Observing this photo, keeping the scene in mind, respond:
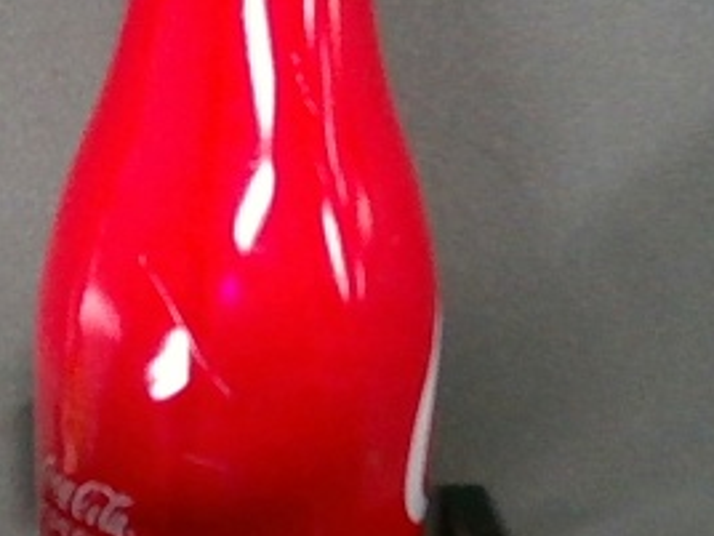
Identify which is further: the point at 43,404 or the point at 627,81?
the point at 627,81

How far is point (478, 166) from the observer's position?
15.8cm

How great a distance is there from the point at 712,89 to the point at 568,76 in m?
0.02

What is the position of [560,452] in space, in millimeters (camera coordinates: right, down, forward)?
(32, 29, 170)

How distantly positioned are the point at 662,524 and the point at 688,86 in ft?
0.23

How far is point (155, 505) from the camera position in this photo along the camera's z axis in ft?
0.37

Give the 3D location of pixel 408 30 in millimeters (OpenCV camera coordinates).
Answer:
(8, -36, 153)

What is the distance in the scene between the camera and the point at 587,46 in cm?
15.5

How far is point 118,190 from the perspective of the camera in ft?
0.37

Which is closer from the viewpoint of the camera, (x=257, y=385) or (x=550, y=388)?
(x=257, y=385)

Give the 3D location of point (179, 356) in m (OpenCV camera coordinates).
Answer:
(-0.019, 0.009, 0.110)

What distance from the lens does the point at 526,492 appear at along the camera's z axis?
0.562 ft

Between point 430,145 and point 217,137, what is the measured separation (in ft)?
0.18

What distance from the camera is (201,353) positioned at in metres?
0.11

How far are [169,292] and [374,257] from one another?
2.3 centimetres

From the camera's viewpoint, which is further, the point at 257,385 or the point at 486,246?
the point at 486,246

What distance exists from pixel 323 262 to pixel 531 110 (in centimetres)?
5.8

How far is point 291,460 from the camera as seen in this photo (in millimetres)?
114

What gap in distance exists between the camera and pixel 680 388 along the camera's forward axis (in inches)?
6.65

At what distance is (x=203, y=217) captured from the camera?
10.9 centimetres

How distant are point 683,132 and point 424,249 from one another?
55mm
